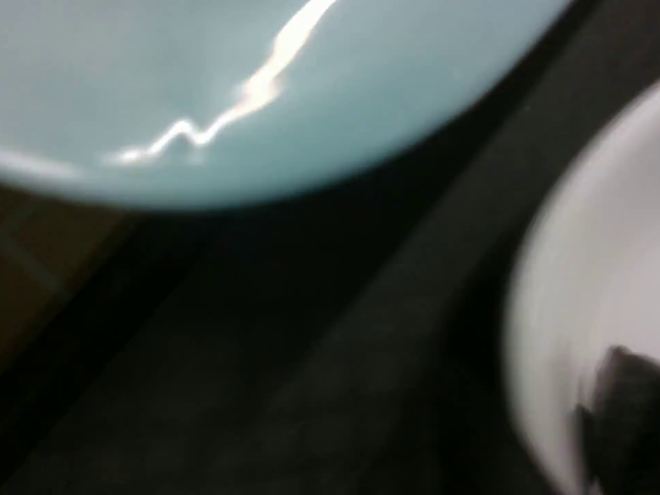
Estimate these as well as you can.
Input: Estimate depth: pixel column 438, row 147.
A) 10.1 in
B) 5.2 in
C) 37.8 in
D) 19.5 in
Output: B
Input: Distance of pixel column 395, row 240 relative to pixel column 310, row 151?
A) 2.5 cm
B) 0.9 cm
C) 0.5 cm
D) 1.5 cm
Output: A
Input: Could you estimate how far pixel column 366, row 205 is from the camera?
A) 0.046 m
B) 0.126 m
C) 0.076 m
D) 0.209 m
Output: B
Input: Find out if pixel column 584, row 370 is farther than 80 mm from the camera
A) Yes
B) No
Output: A
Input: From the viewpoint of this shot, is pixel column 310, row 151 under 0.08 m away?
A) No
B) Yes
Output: A
